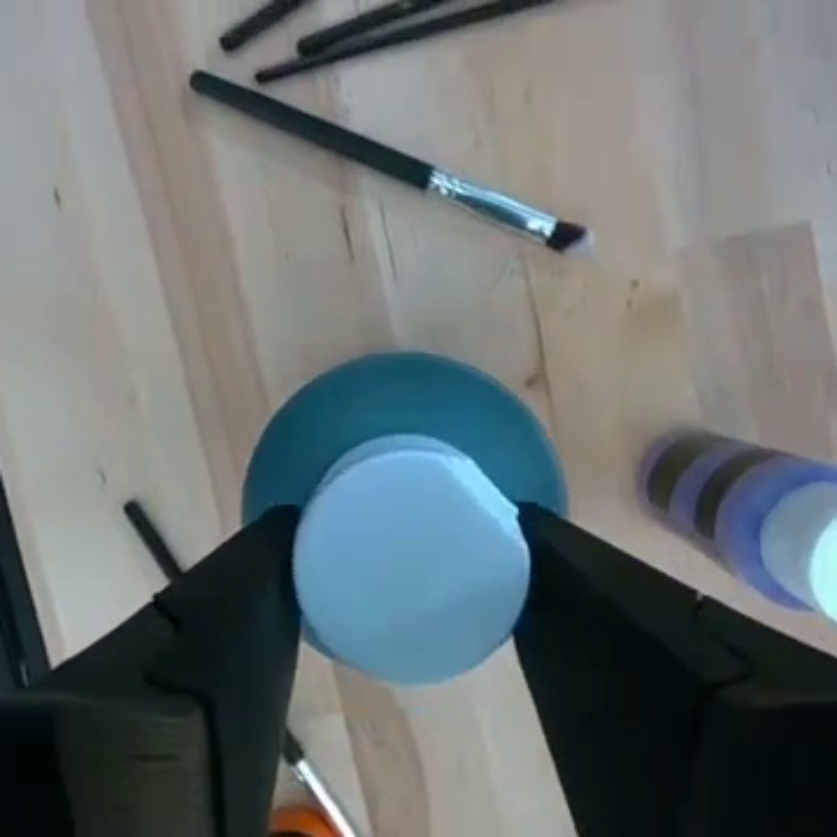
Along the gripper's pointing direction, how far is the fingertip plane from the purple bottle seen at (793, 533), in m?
approx. 0.039 m

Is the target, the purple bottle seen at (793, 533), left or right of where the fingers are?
right

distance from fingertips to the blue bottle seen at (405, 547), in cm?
approx. 2.1 cm

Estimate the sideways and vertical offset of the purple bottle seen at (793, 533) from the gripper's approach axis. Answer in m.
0.081 m to the right / 0.021 m down

